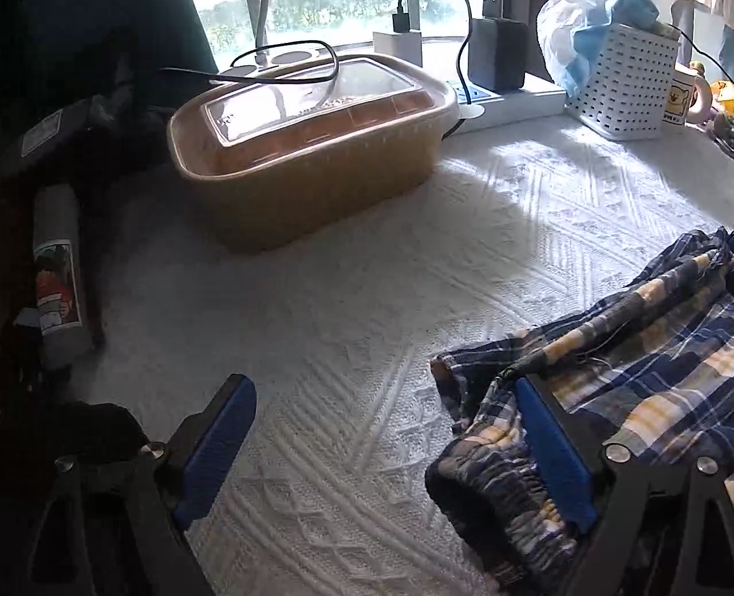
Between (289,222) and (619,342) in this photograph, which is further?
(289,222)

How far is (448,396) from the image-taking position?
124mm

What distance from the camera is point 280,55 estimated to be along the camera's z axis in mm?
218

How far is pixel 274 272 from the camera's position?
17.2cm

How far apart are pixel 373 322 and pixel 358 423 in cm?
4.5

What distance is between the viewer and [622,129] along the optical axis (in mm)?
228

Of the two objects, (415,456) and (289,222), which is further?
(289,222)

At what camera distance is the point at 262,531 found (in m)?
0.098

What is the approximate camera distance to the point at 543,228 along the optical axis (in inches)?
6.96

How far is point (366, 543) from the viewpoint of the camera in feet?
0.311

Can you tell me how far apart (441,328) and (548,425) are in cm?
7.0

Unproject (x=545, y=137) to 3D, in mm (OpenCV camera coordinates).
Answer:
(146, -131, 241)

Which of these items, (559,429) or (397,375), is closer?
(559,429)

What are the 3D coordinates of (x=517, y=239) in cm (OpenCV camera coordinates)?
(8.0, -3.1, 17.3)

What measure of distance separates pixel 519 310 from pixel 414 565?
11.2cm

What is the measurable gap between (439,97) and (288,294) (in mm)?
140

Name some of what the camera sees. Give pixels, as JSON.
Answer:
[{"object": "can", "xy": [59, 278]}]

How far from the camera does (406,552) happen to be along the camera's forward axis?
0.300 feet
